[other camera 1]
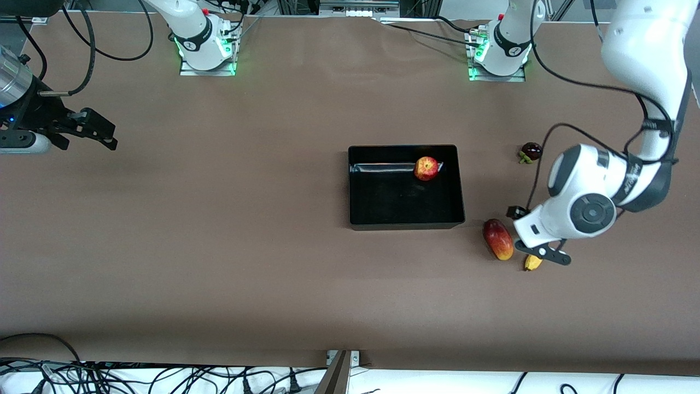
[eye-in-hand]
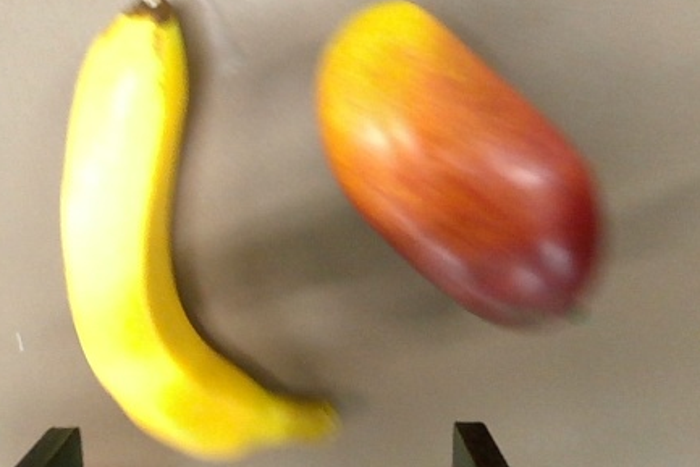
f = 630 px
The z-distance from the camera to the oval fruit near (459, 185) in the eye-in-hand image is 181 mm.
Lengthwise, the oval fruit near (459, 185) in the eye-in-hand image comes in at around 112 mm.
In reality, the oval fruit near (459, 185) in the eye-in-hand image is 59 mm wide.
